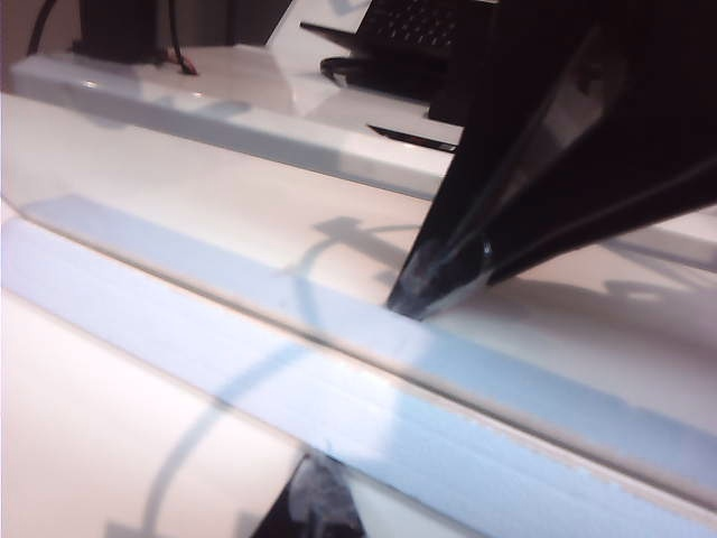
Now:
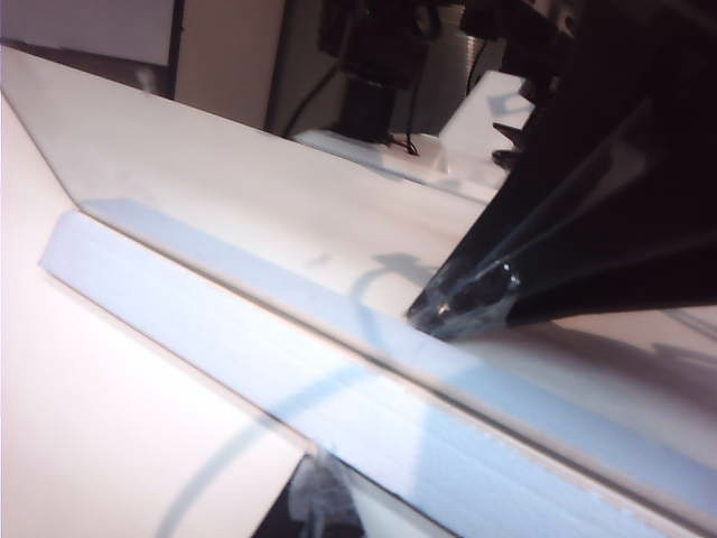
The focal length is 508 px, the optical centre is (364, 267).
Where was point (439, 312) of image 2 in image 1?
moved
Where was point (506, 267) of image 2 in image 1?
moved
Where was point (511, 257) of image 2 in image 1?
moved
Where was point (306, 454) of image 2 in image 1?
moved
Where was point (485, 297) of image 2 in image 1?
moved
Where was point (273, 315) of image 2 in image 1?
moved
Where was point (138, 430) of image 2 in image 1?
out of view
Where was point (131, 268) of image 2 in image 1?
out of view
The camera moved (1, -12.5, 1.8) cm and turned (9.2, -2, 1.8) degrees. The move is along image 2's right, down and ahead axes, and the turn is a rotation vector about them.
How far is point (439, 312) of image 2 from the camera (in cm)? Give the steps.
Same point in image 1: it moved, so can't triangulate
Depth by eye ~ 10.2 cm
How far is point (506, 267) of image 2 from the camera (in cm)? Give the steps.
Same point in image 1: it moved, so can't triangulate
Depth by eye ~ 9.3 cm
